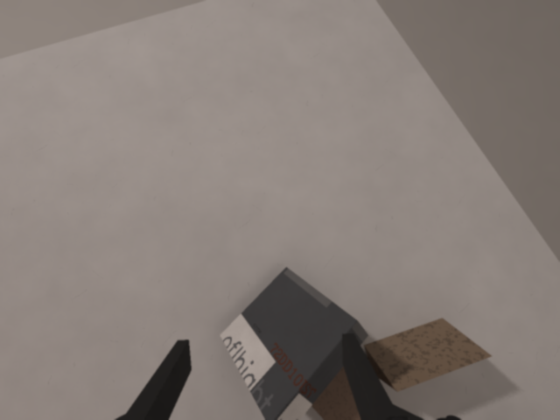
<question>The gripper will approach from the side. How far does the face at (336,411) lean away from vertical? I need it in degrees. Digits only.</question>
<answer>90</answer>
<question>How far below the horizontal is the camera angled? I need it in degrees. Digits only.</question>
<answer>73</answer>
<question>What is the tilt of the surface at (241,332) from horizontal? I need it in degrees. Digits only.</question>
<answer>51</answer>
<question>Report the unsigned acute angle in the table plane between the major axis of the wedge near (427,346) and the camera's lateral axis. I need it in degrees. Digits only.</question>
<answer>17</answer>
